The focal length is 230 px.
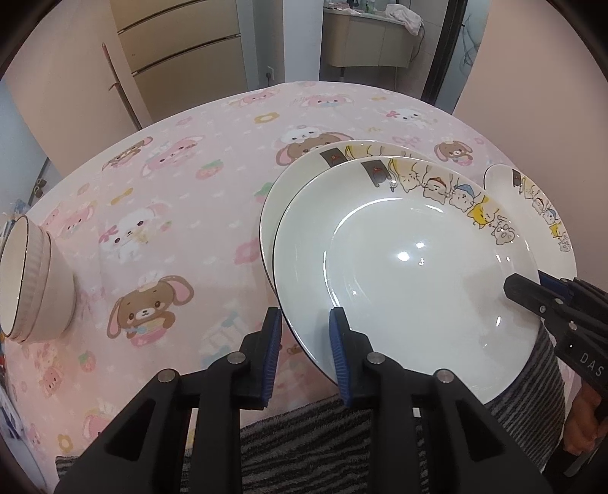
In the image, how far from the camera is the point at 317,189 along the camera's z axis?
0.528 feet

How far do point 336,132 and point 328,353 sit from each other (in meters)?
0.25

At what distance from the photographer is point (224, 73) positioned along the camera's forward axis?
0.83 metres

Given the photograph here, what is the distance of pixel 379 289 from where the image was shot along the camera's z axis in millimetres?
152

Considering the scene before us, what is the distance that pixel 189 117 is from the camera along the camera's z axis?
29.0cm

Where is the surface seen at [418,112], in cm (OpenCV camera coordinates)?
(19.8, -24.1, 30.8)

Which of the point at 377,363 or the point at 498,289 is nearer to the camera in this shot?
the point at 377,363

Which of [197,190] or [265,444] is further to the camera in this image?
[197,190]

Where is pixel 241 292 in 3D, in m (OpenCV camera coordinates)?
(-0.046, 0.029, 0.169)

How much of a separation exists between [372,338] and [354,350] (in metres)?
0.06

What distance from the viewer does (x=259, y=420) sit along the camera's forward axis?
126 mm

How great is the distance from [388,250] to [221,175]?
179mm

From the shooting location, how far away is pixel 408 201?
18.4cm

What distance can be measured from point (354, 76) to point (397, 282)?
221.9cm

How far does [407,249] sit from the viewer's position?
0.17 meters

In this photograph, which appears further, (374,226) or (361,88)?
(361,88)

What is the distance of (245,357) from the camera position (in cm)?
7.6
